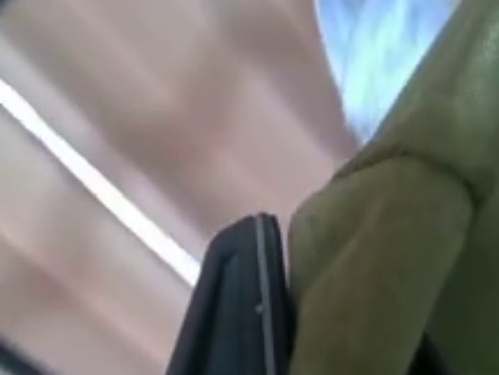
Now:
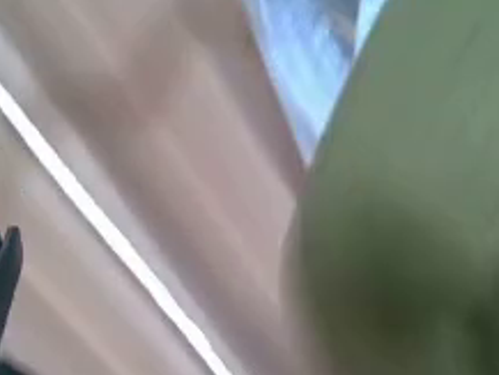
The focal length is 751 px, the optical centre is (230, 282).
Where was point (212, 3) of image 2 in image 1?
[257, 25]
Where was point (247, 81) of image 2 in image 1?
[302, 95]
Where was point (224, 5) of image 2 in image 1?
[269, 25]
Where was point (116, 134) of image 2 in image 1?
[181, 170]
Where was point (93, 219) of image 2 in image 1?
[170, 257]
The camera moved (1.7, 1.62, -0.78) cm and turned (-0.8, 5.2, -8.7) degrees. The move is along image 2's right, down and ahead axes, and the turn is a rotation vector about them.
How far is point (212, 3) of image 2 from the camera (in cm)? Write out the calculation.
Match in image 1: (257, 25)
Lens distortion: small
With the camera's turn undone = (257, 25) rotated by (0.8, -5.2, 8.7) degrees = (229, 16)
Shift in x = 229 - 212 = 17 px
Pixels from centre = 229 - 230 = -1 px
Depth = (focal length × move right - pixels from centre × move ahead) / shift = (751 × 1.7 - (-1) × (-0.78)) / 17 = (1276.7 - 0.78) / 17 = 1275.92 / 17 = 75.1 cm
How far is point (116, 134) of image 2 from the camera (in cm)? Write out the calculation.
Match in image 1: (181, 170)
Lens distortion: small
With the camera's turn undone = (181, 170) rotated by (0.8, -5.2, 8.7) degrees = (131, 147)
Shift in x = 131 - 116 = 15 px
Pixels from centre = 131 - 230 = -99 px
Depth = (focal length × move right - pixels from centre × move ahead) / shift = (751 × 1.7 - (-99) × (-0.78)) / 15 = (1276.7 - 77.22) / 15 = 1199.48 / 15 = 80.0 cm
